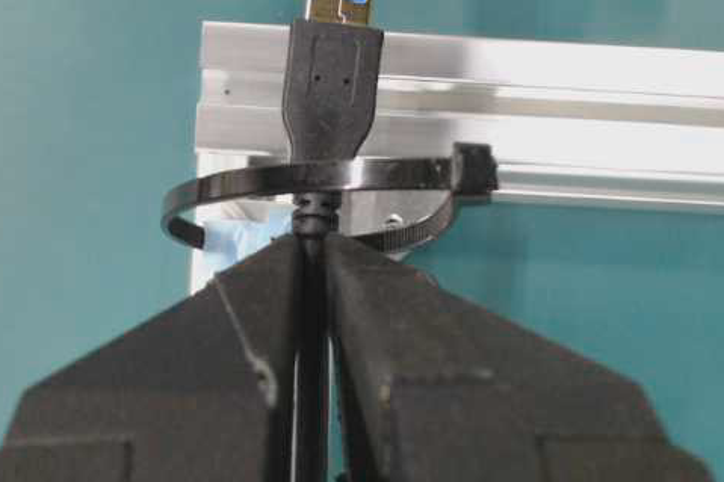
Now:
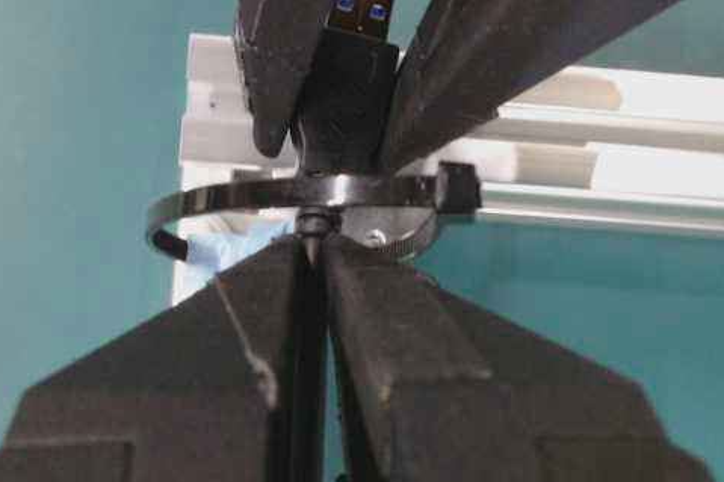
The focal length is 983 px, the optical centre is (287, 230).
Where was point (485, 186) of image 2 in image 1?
[503, 167]
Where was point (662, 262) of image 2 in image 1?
[687, 239]
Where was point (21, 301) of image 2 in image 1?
[41, 293]
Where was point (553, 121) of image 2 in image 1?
[572, 99]
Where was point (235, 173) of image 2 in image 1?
[249, 159]
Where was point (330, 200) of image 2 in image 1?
[345, 184]
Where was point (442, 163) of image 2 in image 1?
[456, 145]
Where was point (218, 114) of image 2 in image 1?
[232, 100]
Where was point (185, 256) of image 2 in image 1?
[202, 243]
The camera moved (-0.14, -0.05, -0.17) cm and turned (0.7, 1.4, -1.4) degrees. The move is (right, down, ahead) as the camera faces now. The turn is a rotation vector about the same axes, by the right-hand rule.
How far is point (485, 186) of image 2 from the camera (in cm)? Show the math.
Match in image 1: (503, 167)
Lens distortion: small
Corrected for the turn = (503, 167) rotated by (-0.7, -1.4, 1.4) degrees = (479, 184)
Disparity in x = 479 - 485 = -6 px, too small to triangulate
Depth ~ 20.7 cm
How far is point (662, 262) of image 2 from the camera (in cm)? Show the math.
Match in image 1: (687, 239)
Lens distortion: small
Corrected for the turn = (687, 239) rotated by (-0.7, -1.4, 1.4) degrees = (659, 260)
Disparity in x = 659 - 662 = -3 px, too small to triangulate
Depth ~ 23.3 cm
